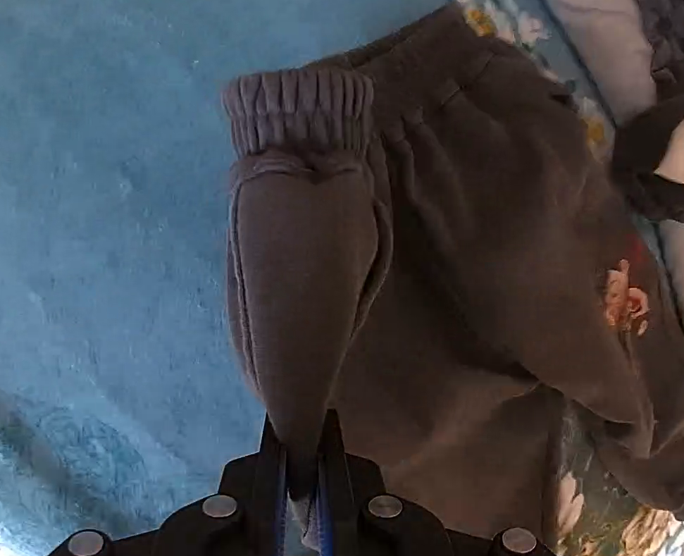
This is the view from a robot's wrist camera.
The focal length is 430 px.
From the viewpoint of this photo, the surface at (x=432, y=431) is 9.3 inches away.
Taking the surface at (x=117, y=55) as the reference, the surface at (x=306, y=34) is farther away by 2.2 inches.
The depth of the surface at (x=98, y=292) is 7.0 inches.
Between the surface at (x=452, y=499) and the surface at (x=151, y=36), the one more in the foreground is the surface at (x=151, y=36).
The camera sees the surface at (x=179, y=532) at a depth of 2.4 inches.
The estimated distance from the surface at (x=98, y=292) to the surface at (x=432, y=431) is 7.6 inches.
